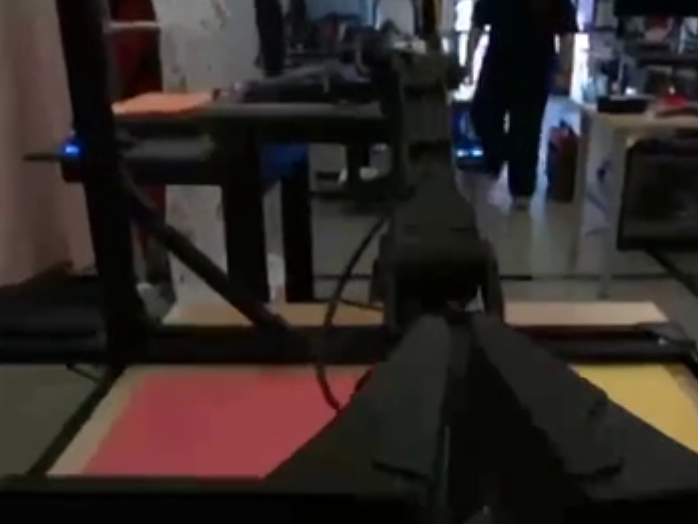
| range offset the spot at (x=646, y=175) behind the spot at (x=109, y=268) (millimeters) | 2331 |
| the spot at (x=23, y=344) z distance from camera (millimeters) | 804 |
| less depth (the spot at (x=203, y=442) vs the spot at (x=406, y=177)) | spot at (x=406, y=177) |
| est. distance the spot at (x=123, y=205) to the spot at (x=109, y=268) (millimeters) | 79 |
